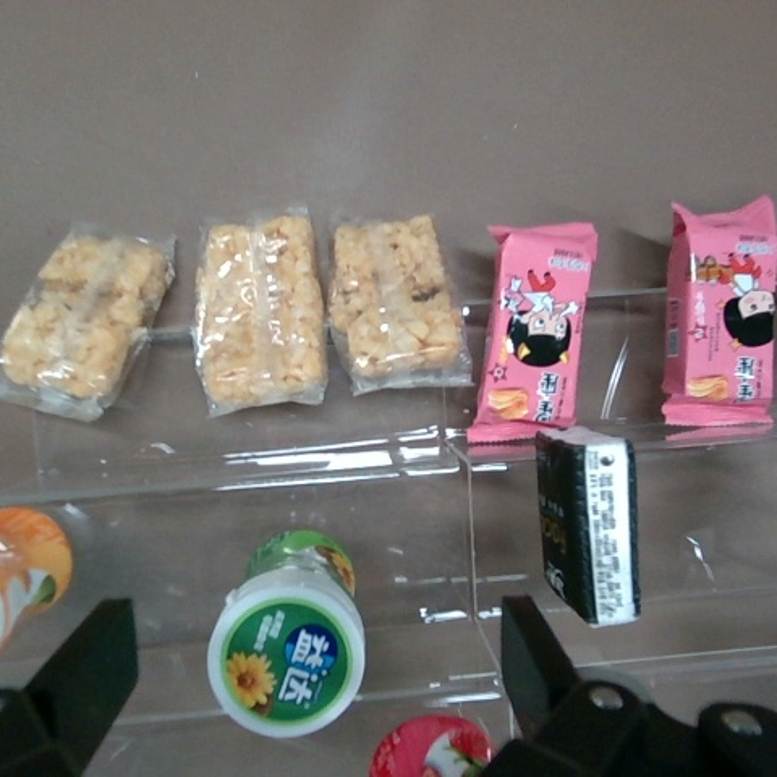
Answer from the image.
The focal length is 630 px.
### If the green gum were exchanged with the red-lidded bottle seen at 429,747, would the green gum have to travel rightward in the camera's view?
yes

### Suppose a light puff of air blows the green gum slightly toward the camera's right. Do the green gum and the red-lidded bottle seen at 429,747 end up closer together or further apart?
closer together

